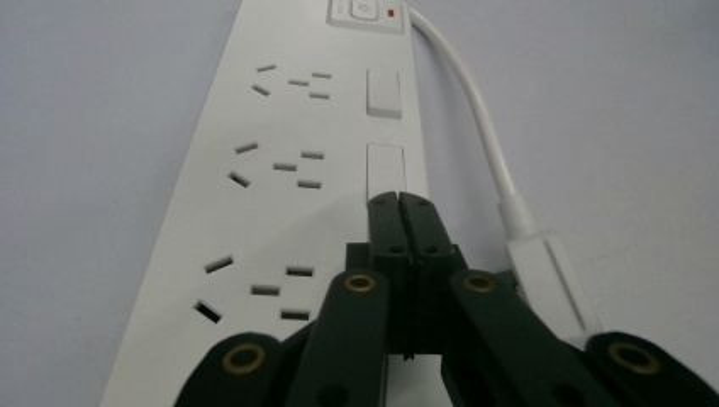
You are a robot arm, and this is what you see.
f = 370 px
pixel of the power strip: (255, 221)
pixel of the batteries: No batteries in this image
